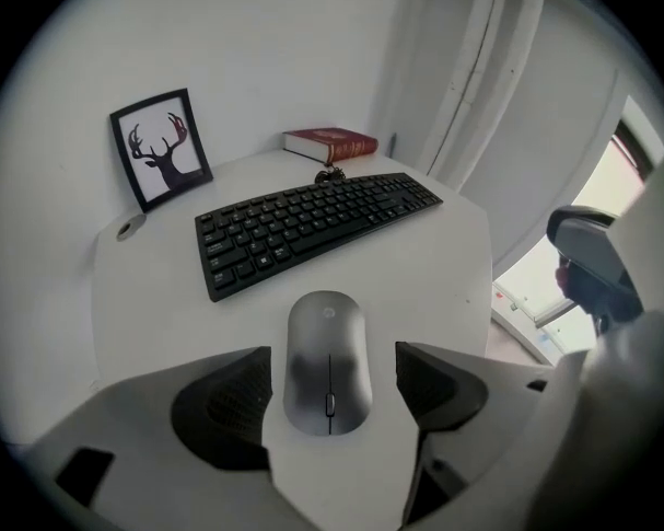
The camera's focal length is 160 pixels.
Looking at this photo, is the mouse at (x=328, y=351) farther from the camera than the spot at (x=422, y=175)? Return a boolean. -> false
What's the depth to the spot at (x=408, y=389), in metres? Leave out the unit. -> 0.065
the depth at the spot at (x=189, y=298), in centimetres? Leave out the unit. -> 13.1
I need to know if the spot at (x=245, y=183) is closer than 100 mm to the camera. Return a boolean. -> false
